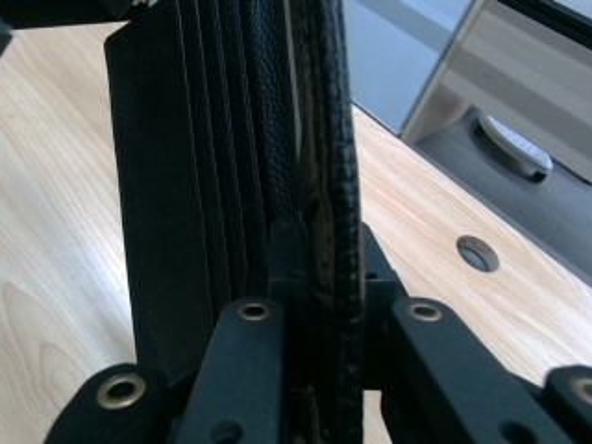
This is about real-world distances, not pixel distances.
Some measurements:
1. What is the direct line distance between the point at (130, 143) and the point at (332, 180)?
approx. 0.145 meters
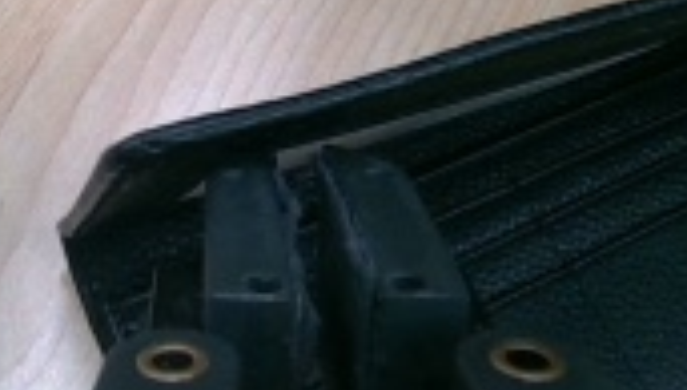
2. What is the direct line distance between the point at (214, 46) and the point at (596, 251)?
approx. 0.098 meters
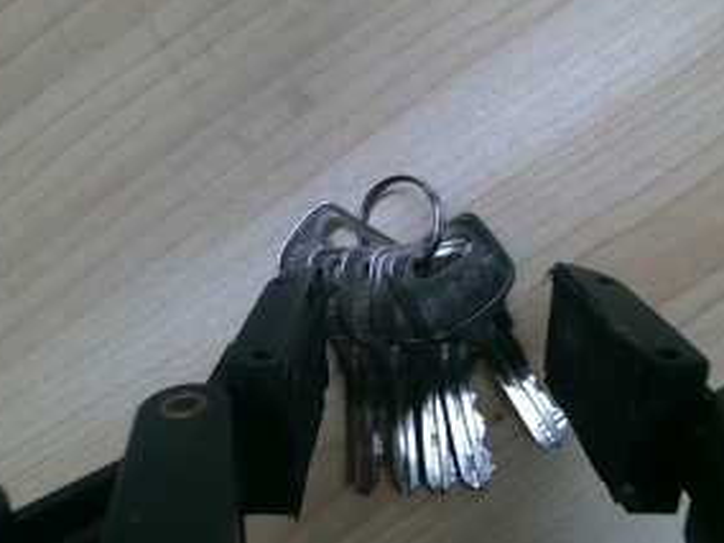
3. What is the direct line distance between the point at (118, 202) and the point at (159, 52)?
approx. 0.036 meters
